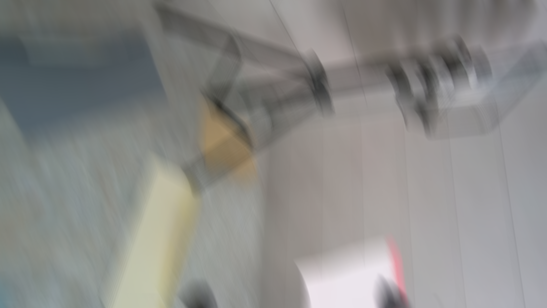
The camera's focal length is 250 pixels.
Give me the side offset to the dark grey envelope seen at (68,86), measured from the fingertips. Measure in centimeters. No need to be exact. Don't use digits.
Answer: left: thirty-one centimetres
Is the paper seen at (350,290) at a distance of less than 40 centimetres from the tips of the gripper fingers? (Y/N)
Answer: Y
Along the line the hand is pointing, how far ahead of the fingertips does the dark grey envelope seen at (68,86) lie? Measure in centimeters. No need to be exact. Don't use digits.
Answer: twenty-seven centimetres
